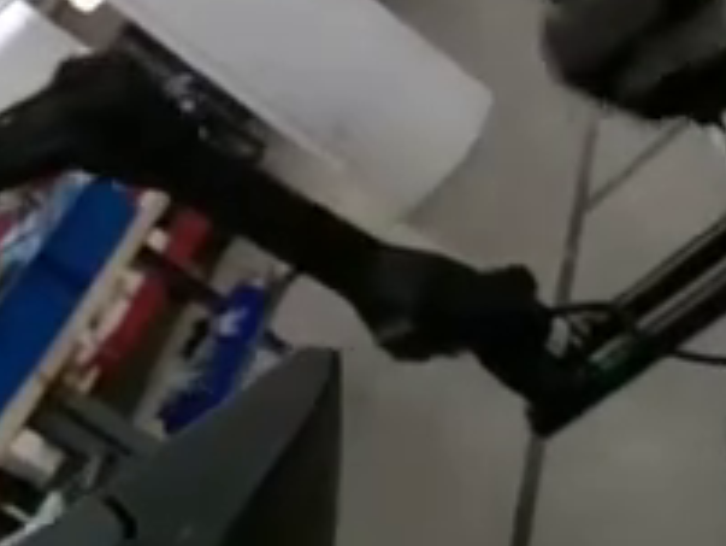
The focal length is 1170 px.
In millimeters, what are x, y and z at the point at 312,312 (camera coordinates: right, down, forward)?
(-188, 149, 4623)

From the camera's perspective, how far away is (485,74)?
5.11 metres

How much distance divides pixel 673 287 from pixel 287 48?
12.349ft

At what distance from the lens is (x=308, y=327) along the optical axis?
15.040 ft

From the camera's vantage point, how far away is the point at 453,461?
3321 mm

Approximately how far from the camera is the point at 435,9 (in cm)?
543.8

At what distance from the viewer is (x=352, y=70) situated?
4498mm

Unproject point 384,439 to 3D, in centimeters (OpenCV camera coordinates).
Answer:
(7.7, 53.2, 384.0)

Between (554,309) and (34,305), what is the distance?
2.87m

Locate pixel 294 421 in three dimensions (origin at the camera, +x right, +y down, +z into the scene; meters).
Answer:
(-0.005, 0.011, 0.090)

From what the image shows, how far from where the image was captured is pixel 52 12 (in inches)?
208.26

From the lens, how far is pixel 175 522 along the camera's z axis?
0.241 ft

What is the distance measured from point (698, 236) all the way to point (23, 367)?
2.87 metres

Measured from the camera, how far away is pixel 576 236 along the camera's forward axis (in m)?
3.42

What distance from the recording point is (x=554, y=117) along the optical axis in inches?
168.40
